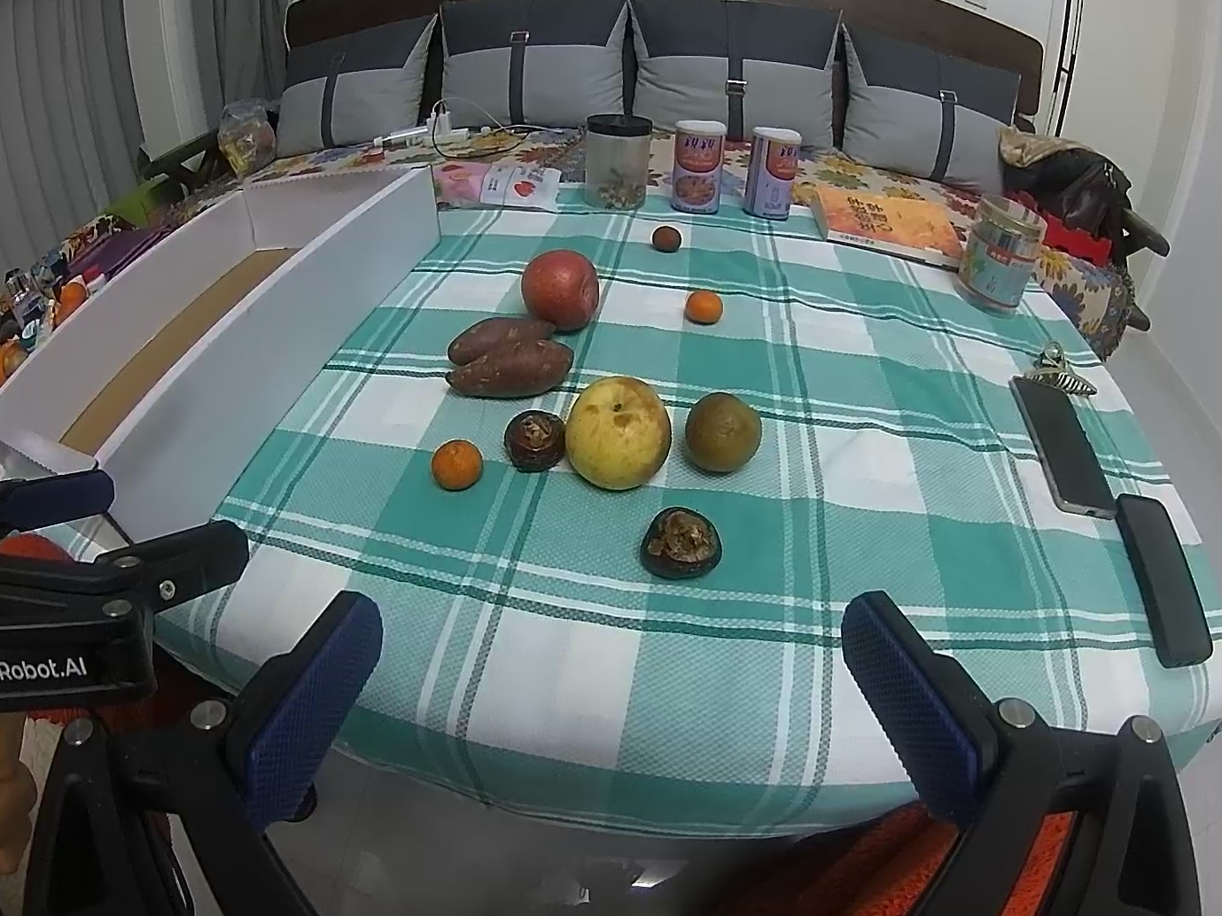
### If the image is revealed gradually from the bottom up, which of the yellow apple at <617, 426> or the red apple at <557, 283> appears first?
1: the red apple
2: the yellow apple
2

### Treated as a south-up map, would the yellow apple at <617, 426> lie to the south of the red apple at <557, 283>?
1: yes
2: no
2

